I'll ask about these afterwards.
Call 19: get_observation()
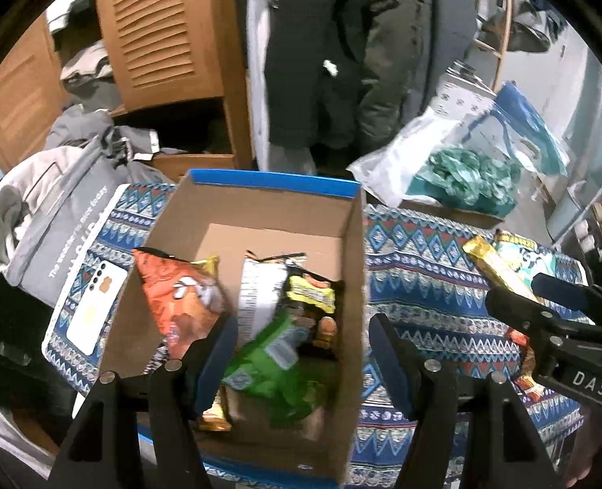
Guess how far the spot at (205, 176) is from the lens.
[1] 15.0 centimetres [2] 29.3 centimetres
[2] 29.3 centimetres
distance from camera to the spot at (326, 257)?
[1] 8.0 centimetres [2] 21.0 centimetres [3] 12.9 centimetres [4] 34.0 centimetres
[4] 34.0 centimetres
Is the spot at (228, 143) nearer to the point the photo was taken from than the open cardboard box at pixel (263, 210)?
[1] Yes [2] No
[2] No
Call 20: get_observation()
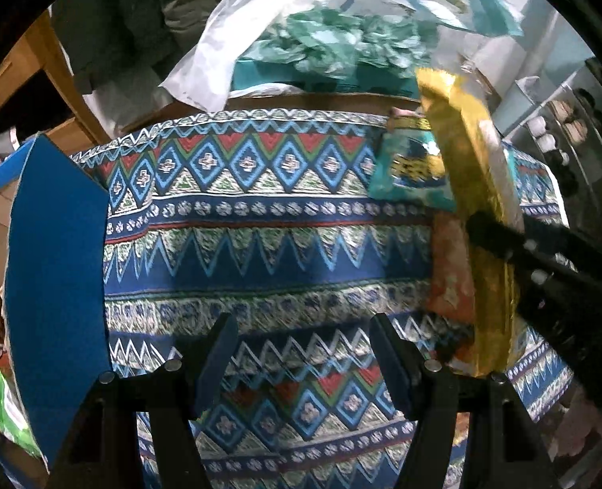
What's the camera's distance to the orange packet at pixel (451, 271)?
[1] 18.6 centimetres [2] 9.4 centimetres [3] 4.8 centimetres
[1] 18.6 centimetres
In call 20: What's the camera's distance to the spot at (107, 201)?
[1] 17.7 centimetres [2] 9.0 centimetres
[1] 17.7 centimetres
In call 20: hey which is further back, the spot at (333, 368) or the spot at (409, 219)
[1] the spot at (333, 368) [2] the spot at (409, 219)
[2] the spot at (409, 219)
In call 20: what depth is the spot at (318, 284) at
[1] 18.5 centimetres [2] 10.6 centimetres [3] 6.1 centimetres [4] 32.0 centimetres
[1] 18.5 centimetres
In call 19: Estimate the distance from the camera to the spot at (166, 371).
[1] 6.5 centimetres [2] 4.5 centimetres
[1] 6.5 centimetres
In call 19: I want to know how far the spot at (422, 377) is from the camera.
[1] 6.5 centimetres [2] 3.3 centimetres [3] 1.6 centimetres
[1] 6.5 centimetres
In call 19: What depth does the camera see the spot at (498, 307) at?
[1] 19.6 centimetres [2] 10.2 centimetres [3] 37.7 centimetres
[2] 10.2 centimetres
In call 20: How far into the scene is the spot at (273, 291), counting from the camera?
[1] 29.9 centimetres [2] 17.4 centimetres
[2] 17.4 centimetres
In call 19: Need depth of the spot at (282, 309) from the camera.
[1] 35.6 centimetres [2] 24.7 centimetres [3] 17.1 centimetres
[2] 24.7 centimetres
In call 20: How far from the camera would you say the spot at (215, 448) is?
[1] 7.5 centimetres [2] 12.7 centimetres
[2] 12.7 centimetres
